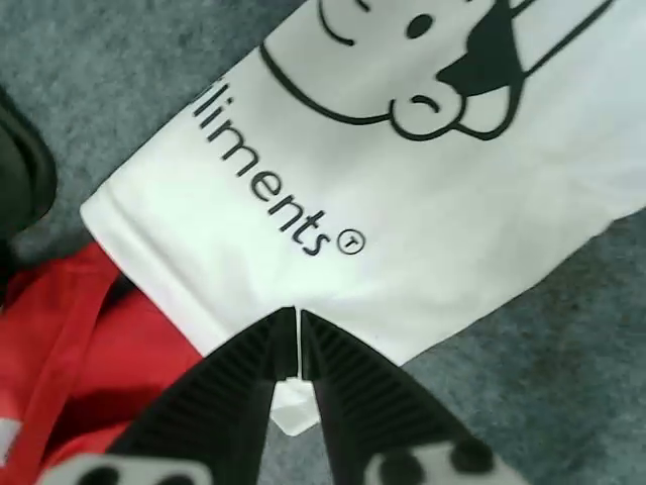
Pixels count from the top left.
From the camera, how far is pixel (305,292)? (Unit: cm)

20.1

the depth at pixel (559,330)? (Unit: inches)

8.0

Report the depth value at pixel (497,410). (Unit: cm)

21.6

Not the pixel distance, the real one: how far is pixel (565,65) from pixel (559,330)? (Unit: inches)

4.4

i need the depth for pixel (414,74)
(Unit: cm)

18.0

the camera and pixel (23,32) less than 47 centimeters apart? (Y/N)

Y

